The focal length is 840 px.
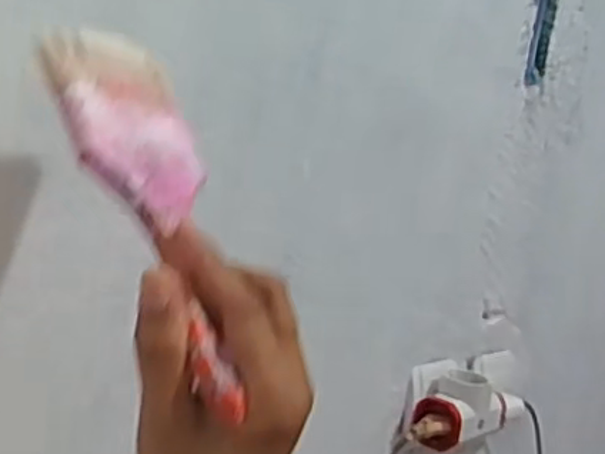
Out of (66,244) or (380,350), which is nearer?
(66,244)

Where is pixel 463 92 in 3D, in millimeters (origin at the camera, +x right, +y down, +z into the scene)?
(143, -120, 743)

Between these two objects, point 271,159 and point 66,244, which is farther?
point 271,159

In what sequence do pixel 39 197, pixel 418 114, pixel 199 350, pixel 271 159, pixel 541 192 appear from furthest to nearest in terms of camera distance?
pixel 541 192 > pixel 418 114 > pixel 271 159 > pixel 39 197 > pixel 199 350

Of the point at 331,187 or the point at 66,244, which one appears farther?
the point at 331,187

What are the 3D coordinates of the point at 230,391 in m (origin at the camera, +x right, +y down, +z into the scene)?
(-0.029, 0.067, 0.341)

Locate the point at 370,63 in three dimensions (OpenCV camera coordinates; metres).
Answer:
(0.052, -0.126, 0.644)

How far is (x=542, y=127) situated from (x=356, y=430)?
0.36 metres

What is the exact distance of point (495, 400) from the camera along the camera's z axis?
0.77 metres

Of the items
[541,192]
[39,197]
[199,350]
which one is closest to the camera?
[199,350]

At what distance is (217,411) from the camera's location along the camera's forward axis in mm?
340

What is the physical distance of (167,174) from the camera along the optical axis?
38.9 cm

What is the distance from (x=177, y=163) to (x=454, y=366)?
1.559 feet

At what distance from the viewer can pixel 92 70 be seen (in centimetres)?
39.2

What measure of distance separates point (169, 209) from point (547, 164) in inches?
23.25

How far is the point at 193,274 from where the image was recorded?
358mm

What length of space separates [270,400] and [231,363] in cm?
2.2

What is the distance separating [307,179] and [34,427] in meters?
0.27

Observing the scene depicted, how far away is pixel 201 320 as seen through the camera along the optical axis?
351 mm

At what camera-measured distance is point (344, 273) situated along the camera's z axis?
687 millimetres

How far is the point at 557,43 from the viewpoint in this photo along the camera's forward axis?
0.84 metres

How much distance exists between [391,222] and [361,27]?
6.71 inches

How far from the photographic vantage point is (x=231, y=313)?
0.35 m
